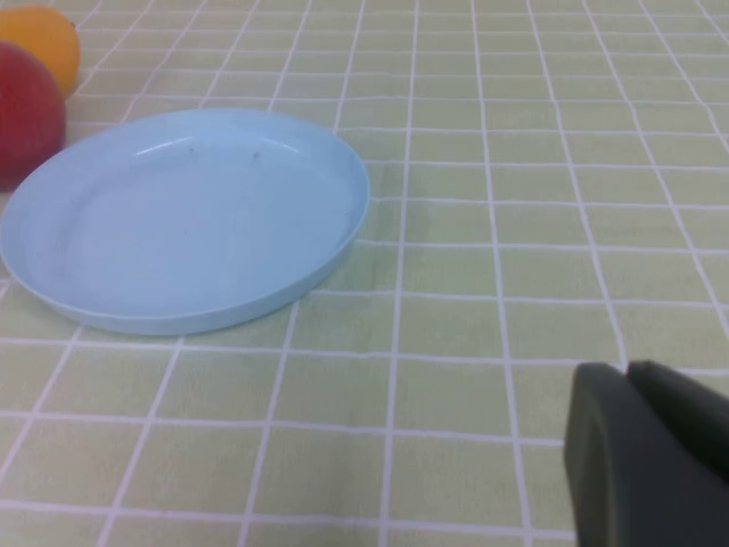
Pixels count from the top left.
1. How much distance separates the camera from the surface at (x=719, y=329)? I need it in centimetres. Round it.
32 centimetres.
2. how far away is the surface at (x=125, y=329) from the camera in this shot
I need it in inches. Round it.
13 inches.
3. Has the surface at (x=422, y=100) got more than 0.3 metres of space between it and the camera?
Yes.
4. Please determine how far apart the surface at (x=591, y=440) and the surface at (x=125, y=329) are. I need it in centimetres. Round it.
26 centimetres.
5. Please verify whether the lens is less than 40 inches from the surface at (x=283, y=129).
Yes.
